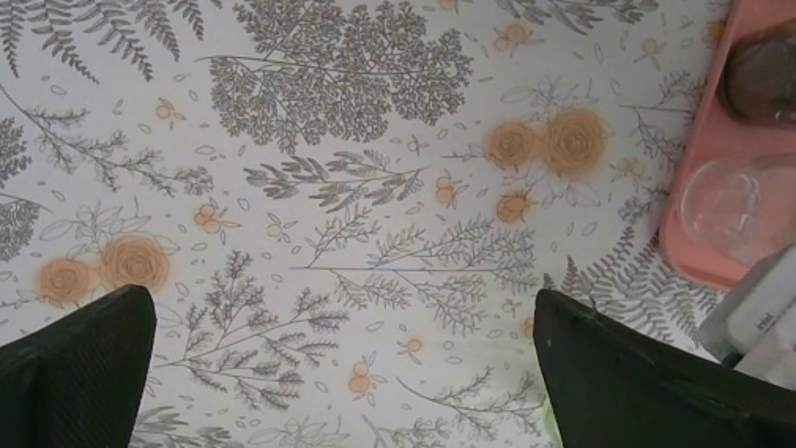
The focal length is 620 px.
Q: What's the camera's distance to the salmon-pink tray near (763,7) in mm?
A: About 388 mm.
Q: Is the salmon-pink tray positioned to the left or right of the gripper in this frame?
A: Right.
